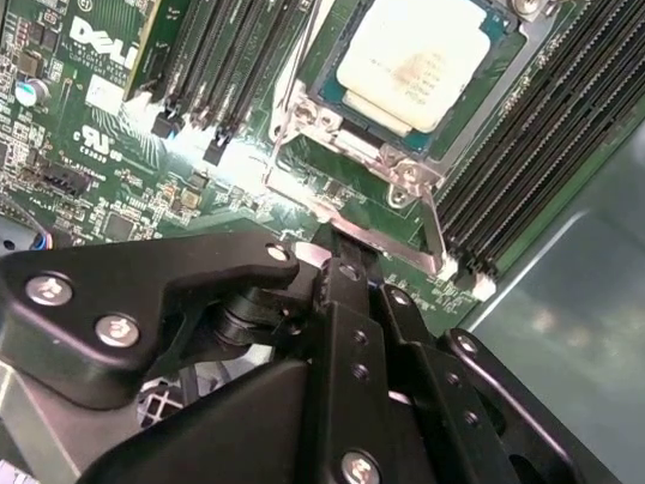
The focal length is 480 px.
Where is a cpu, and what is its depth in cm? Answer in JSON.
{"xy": [426, 48], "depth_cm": 16.5}
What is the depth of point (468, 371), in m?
0.115
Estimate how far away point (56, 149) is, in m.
0.196
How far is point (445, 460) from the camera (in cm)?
8.1
